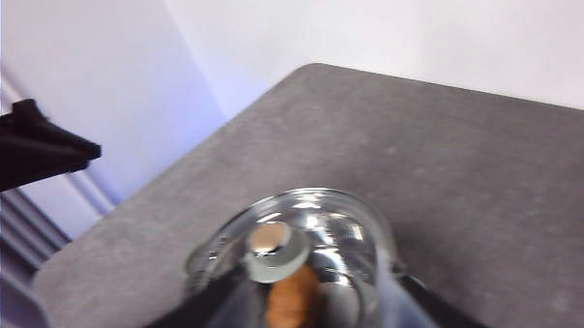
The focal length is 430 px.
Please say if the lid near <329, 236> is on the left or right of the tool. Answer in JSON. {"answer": "right"}
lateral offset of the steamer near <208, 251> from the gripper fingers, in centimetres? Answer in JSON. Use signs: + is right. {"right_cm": -13.1}
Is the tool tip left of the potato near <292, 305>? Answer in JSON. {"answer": false}
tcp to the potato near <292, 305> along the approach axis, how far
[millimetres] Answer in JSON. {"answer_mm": 279}
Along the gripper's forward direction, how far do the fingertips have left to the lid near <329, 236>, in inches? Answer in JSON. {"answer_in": 14.5}
